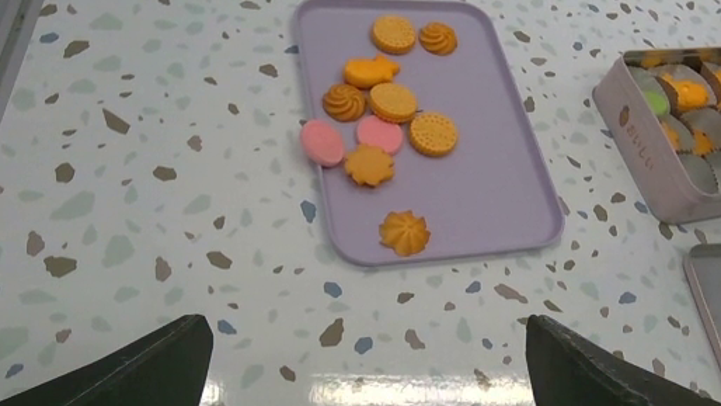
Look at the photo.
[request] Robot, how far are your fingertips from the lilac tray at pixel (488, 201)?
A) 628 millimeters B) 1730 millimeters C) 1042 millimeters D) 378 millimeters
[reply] D)
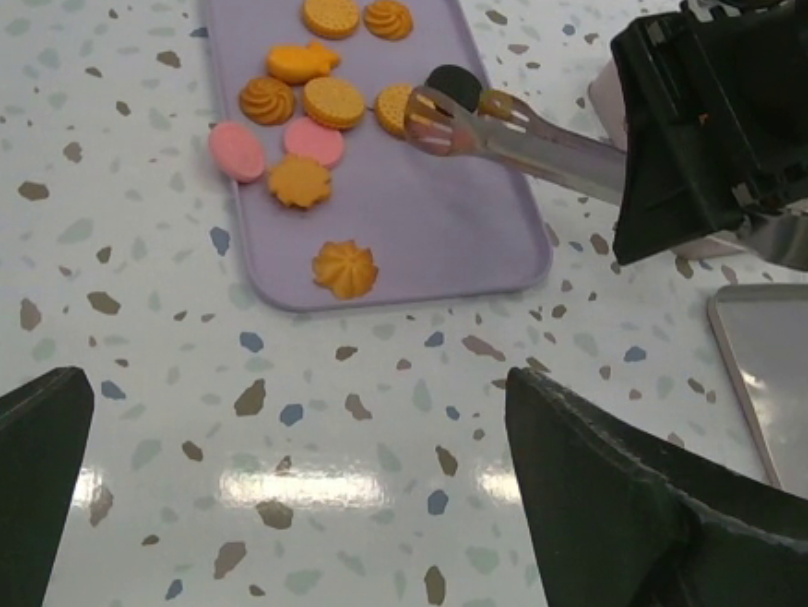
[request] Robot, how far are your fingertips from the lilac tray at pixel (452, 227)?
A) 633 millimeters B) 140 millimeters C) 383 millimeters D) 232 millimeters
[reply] C)
